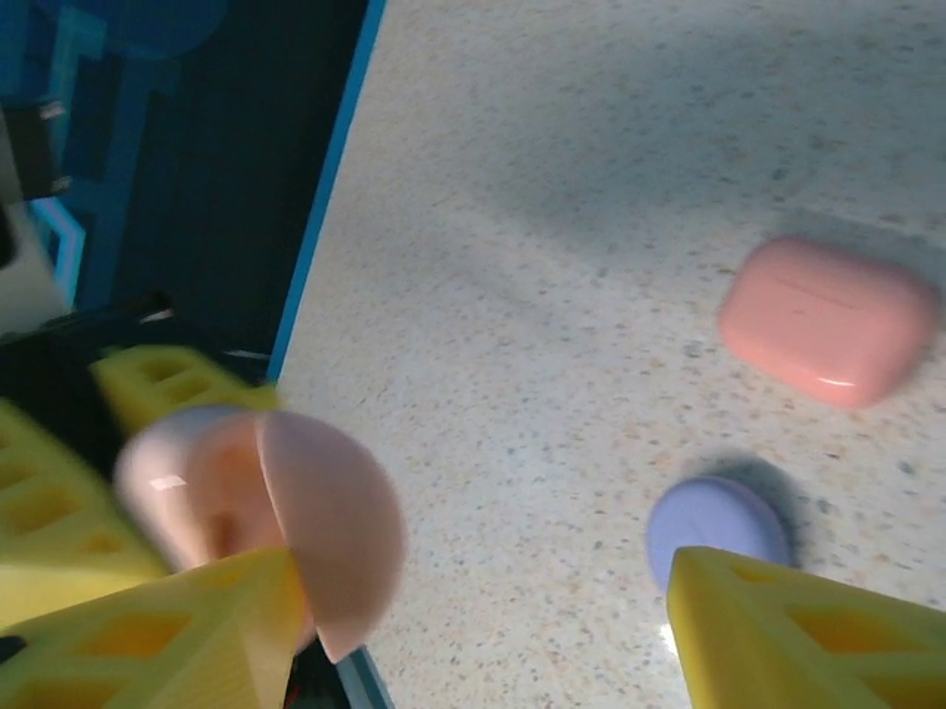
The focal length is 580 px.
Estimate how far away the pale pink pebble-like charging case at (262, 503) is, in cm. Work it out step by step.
True size: about 4.8 cm
Endpoints: (145, 431), (396, 585)
Apparent size = sqrt((396 - 145)^2 + (585 - 431)^2) = 294 px
Distance = focal length * true size / apparent size = 580 * 4.8 / 294 = 9.5 cm
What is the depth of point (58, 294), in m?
0.158
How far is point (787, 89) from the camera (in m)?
0.213
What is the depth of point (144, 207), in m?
0.577
